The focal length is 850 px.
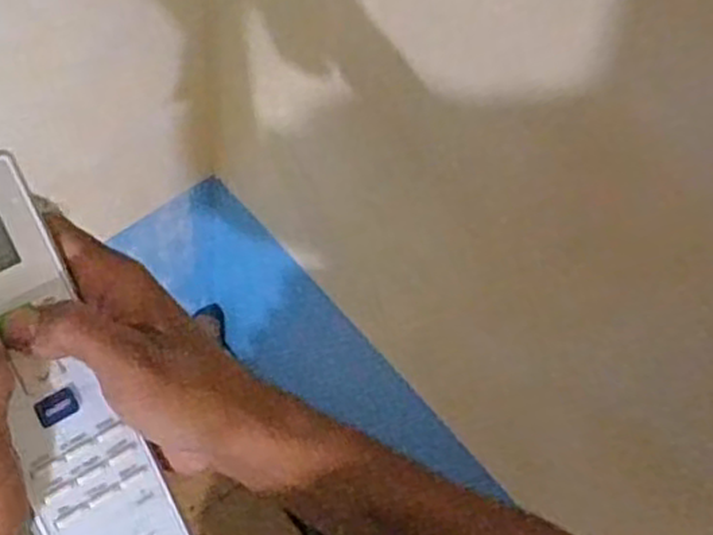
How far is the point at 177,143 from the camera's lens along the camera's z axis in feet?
3.173

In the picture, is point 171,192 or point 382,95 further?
point 171,192

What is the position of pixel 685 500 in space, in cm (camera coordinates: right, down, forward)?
(25.4, 18.4, 71.6)

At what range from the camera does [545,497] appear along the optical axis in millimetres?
879

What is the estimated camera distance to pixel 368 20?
682 mm

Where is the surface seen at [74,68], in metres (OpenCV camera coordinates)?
(-0.262, -0.187, 0.764)

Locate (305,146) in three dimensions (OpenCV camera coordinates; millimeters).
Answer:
(-54, -123, 870)

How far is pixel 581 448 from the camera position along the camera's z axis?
791mm

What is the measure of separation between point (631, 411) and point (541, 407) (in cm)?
10.6

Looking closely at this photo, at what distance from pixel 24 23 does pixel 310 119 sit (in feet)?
0.920

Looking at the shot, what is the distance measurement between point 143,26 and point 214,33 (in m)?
0.082

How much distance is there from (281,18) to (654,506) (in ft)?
1.719

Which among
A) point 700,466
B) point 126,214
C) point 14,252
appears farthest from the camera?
point 126,214

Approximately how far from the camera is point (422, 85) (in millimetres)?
684

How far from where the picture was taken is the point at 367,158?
0.805 metres

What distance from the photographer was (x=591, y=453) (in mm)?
783

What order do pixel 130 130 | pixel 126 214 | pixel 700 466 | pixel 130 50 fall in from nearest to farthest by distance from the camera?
1. pixel 700 466
2. pixel 130 50
3. pixel 130 130
4. pixel 126 214

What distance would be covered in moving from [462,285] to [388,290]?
0.396 ft

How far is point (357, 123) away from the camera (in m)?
0.782

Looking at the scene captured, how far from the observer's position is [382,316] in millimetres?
942

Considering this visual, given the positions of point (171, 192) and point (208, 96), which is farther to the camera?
point (171, 192)

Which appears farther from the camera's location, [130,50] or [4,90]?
[130,50]

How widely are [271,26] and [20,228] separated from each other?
508mm
